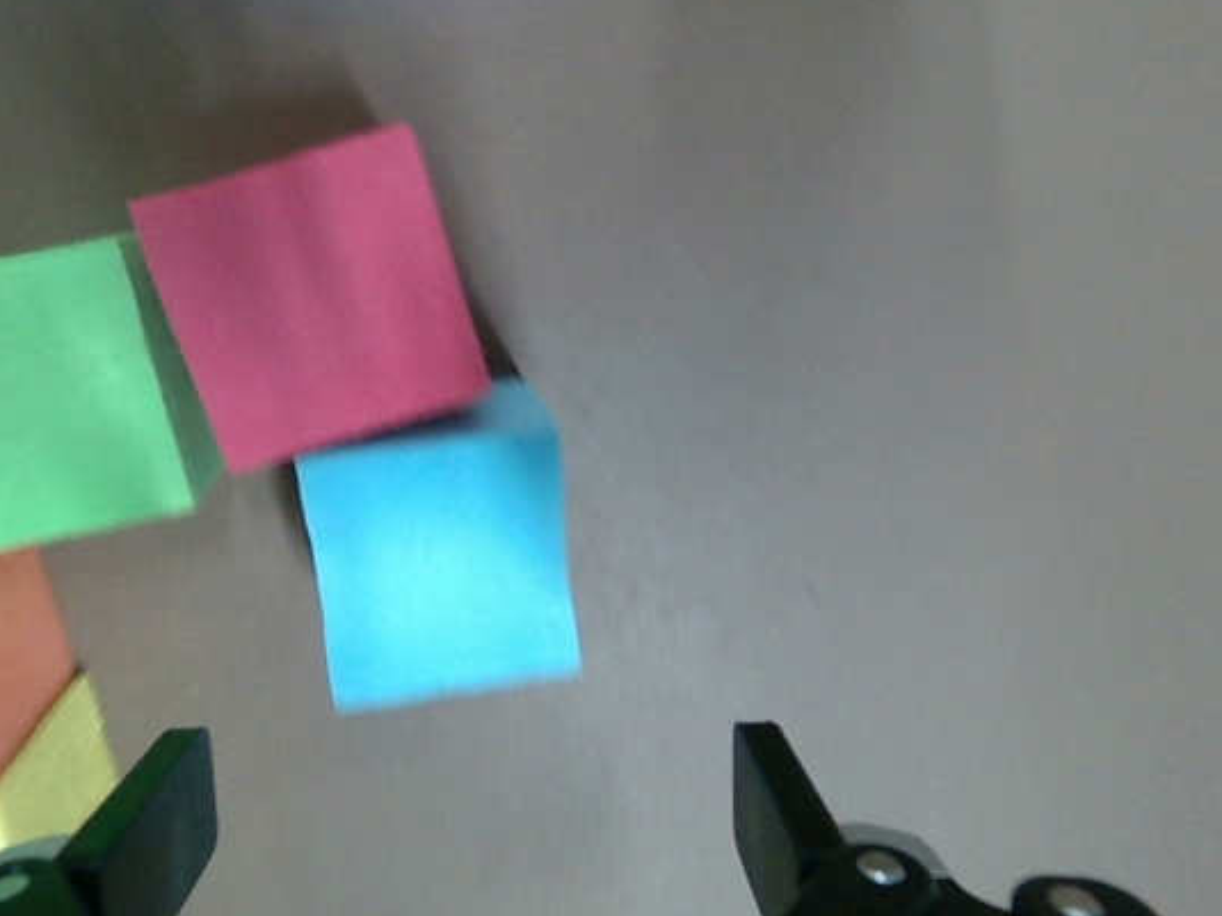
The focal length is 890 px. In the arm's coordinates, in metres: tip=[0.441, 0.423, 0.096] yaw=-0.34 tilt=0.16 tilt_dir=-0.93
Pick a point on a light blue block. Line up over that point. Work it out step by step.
Light blue block: pixel (439, 540)
Going straight down, the gripper lands at: (461, 644)
Gap right in the picture ~ -0.004 m
Gap up in the picture ~ 0.025 m
Picture right, in the arm's axes = (cos(yaw), sin(yaw)) = (cos(-0.34), sin(-0.34)) = (0.943, -0.333)
Picture up, in the arm's axes = (-sin(yaw), cos(yaw)) = (0.333, 0.943)
Move = gap right * picture right + gap up * picture up = -0.004 * (0.943, -0.333) + 0.025 * (0.333, 0.943) = (0.005, 0.025) m
Goal = tip + move = (0.441, 0.423) + (0.005, 0.025) = (0.446, 0.448) m
Length of the move = sqrt(0.005**2 + 0.025**2) = 0.025 m
Already lined up (within 0.02 m)? 0.025 >= 0.02, so no
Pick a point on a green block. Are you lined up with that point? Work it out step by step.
Green block: pixel (17, 391)
Going straight down, the gripper lands at: (461, 644)
Gap right in the picture ~ -0.085 m
Gap up in the picture ~ 0.062 m
Picture right, in the arm's axes = (cos(yaw), sin(yaw)) = (cos(-0.34), sin(-0.34)) = (0.943, -0.333)
Picture up, in the arm's axes = (-sin(yaw), cos(yaw)) = (0.333, 0.943)
Move = gap right * picture right + gap up * picture up = -0.085 * (0.943, -0.333) + 0.062 * (0.333, 0.943) = (-0.060, 0.087) m
Goal = tip + move = (0.441, 0.423) + (-0.060, 0.087) = (0.381, 0.510) m
Length of the move = sqrt((-0.060)**2 + 0.087**2) = 0.106 m
Lined up (within 0.02 m)? 0.106 >= 0.02, so no
